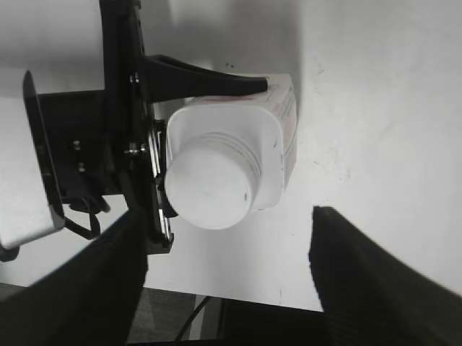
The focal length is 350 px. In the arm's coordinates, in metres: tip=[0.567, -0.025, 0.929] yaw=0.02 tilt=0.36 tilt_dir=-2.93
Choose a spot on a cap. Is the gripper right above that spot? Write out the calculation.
Cap: at (210, 189)
Where the gripper would land: (255, 183)
Error right in the picture ≈ -0.018 m
Error up in the picture ≈ -0.003 m
Picture right, in the arm's axes = (cos(yaw), sin(yaw)) = (cos(0.02), sin(0.02)) = (1.000, 0.020)
Picture up, in the arm's axes = (-sin(yaw), cos(yaw)) = (-0.020, 1.000)
Move = error right * picture right + error up * picture up = -0.018 * (1.000, 0.020) + (-0.003) * (-0.020, 1.000) = (-0.018, -0.003) m
Target = tip + move = (0.567, -0.025) + (-0.018, -0.003) = (0.549, -0.028) m
Length of the move = sqrt((-0.018)^2 + (-0.003)^2) = 0.018 m
Lined up (within 0.02 m)? 0.018 < 0.02, so yes
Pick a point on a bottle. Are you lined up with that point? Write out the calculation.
Bottle: at (278, 138)
Where the gripper would land: (255, 183)
Error right in the picture ≈ 0.003 m
Error up in the picture ≈ 0.011 m
Picture right, in the arm's axes = (cos(yaw), sin(yaw)) = (cos(0.02), sin(0.02)) = (1.000, 0.020)
Picture up, in the arm's axes = (-sin(yaw), cos(yaw)) = (-0.020, 1.000)
Move = error right * picture right + error up * picture up = 0.003 * (1.000, 0.020) + 0.011 * (-0.020, 1.000) = (0.003, 0.011) m
Target = tip + move = (0.567, -0.025) + (0.003, 0.011) = (0.570, -0.014) m
Length of the move = sqrt(0.003^2 + 0.011^2) = 0.011 m
Lined up (within 0.02 m)? 0.011 < 0.02, so yes
